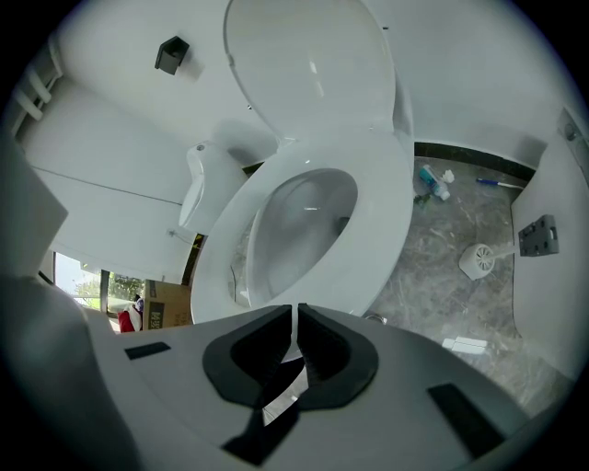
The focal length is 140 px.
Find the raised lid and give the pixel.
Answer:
[313,65]

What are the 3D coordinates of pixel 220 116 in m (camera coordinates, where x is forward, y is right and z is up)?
(0.687, -0.490, 0.795)

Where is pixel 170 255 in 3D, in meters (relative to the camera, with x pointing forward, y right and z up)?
(1.253, -1.387, -0.215)

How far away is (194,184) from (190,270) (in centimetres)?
110.3

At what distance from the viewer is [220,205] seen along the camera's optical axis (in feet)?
2.906

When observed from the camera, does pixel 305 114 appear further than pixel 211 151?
No

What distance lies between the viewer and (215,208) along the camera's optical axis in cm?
86.9

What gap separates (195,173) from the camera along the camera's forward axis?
0.910 meters

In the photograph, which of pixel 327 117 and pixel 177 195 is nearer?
pixel 327 117

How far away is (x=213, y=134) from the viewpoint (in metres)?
0.879

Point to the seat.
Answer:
(377, 212)

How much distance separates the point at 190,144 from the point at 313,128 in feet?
4.825

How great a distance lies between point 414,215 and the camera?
467 mm

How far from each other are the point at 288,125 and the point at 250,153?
87.7 cm

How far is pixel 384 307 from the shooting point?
1.428ft

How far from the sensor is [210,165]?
2.487ft

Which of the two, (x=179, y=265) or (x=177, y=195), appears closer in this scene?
(x=177, y=195)

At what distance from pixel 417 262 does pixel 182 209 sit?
4.701 feet

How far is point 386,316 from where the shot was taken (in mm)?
417
